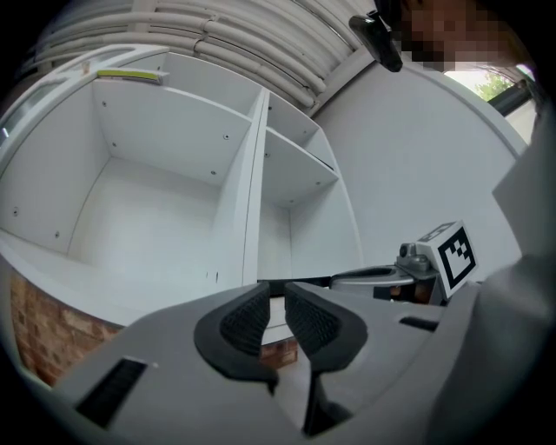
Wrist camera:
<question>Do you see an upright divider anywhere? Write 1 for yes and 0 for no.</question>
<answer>1</answer>
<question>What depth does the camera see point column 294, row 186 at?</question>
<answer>Roughly 40.0 cm</answer>
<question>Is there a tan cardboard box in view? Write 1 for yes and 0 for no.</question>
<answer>0</answer>
